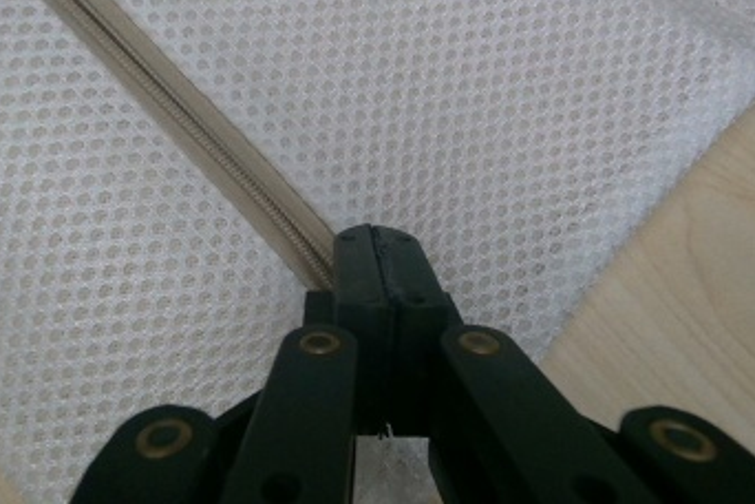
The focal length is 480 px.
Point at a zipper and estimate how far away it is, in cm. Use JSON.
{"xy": [184, 111], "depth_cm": 11.8}
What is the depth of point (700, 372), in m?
0.11
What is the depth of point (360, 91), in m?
0.12
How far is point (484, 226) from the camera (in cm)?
11.7
